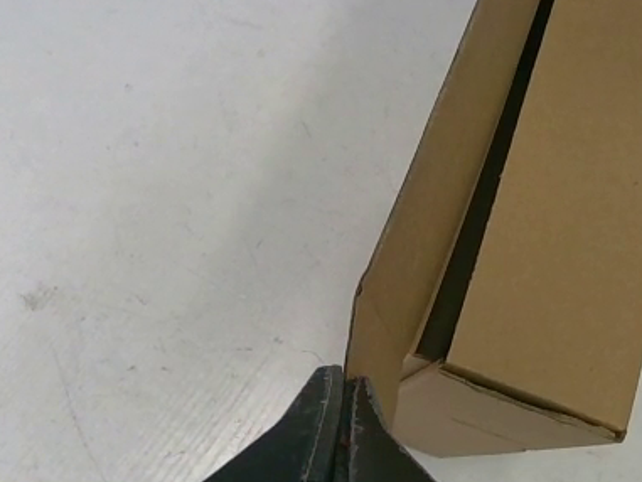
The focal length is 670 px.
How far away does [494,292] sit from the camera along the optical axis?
0.19 metres

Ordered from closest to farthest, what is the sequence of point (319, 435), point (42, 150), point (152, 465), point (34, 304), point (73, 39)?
1. point (319, 435)
2. point (152, 465)
3. point (34, 304)
4. point (42, 150)
5. point (73, 39)

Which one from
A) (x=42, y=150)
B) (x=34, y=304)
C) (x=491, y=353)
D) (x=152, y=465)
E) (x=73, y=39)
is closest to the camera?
(x=491, y=353)

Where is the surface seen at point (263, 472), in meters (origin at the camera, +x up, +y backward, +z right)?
(-0.031, -0.087, -0.008)

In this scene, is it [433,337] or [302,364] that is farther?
[302,364]

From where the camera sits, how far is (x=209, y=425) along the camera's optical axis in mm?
358

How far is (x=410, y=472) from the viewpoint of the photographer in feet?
0.28

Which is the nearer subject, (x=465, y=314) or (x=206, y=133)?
(x=465, y=314)

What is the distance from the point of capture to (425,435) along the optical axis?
0.29m

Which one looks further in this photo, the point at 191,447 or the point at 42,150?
the point at 42,150

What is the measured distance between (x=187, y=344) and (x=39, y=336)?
8.0 centimetres

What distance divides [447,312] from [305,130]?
0.25 m

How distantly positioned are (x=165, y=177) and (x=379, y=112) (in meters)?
0.14

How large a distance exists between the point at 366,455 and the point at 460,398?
0.381 feet

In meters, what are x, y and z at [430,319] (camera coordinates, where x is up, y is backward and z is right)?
(-0.023, -0.189, 0.032)

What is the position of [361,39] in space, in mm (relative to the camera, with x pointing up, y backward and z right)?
(131, -450, 27)

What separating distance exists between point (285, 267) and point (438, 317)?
210 mm

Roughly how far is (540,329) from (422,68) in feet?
0.95

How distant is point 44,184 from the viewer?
0.40 metres

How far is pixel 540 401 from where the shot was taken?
182 mm

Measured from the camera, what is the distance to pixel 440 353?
0.614 ft

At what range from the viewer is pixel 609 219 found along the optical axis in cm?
20.6

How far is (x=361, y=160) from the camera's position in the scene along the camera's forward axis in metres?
0.42
